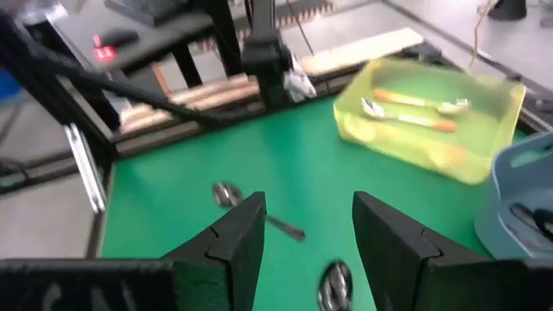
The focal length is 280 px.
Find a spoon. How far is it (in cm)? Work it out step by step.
Location: (337, 284)
Edges: (320, 285), (352, 285)
Span in pixels = 352 - 320 = 32 px
True span: about 3.8 cm
Depth = focal length * true span / span in pixels = 280 * 3.8 / 32 = 33.2 cm
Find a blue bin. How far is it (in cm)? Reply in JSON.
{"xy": [513, 240], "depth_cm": 29.9}
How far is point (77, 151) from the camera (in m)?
0.49
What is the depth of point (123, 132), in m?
0.60
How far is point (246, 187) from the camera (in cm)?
47.7
